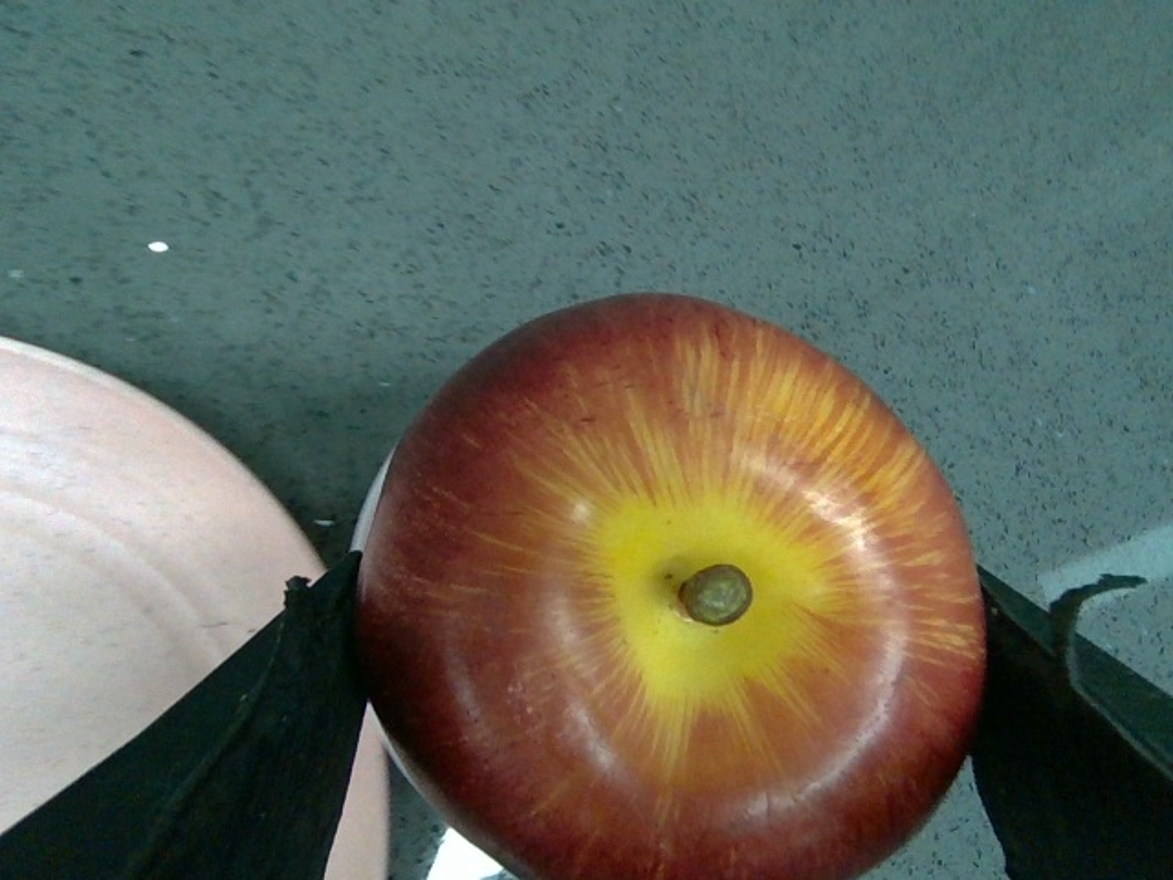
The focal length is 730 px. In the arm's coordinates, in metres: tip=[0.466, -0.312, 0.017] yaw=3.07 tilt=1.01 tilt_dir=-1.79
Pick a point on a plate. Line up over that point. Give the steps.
Plate: at (149, 554)
Spot straight below the gripper: (659, 583)
Offset right in the image ≈ -0.092 m
Offset up in the image ≈ 0.023 m
Image right, in the arm's axes = (cos(yaw), sin(yaw)) = (cos(3.07), sin(3.07)) = (-0.997, 0.072)
Image up, in the arm's axes = (-sin(yaw), cos(yaw)) = (-0.072, -0.997)
Move = offset right × image right + offset up × image up = -0.092 × (-0.997, 0.072) + 0.023 × (-0.072, -0.997) = (0.090, -0.030) m
New position = tip + move = (0.466, -0.312) + (0.090, -0.030) = (0.556, -0.342) m
Distance to move = √(0.090² + (-0.030)²) = 0.095 m
Lined up to begin with (within 0.02 m)? 0.095 ≥ 0.02, so no
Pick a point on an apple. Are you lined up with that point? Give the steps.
Apple: at (673, 627)
Spot straight below the gripper: (659, 583)
Offset right in the image ≈ -0.007 m
Offset up in the image ≈ -0.012 m
Image right, in the arm's axes = (cos(yaw), sin(yaw)) = (cos(3.07), sin(3.07)) = (-0.997, 0.072)
Image up, in the arm's axes = (-sin(yaw), cos(yaw)) = (-0.072, -0.997)
Move = offset right × image right + offset up × image up = -0.007 × (-0.997, 0.072) + (-0.012) × (-0.072, -0.997) = (0.008, 0.011) m
New position = tip + move = (0.466, -0.312) + (0.008, 0.011) = (0.474, -0.301) m
Distance to move = √(0.008² + 0.011²) = 0.014 m
Lined up (within 0.02 m)? 0.014 < 0.02, so yes
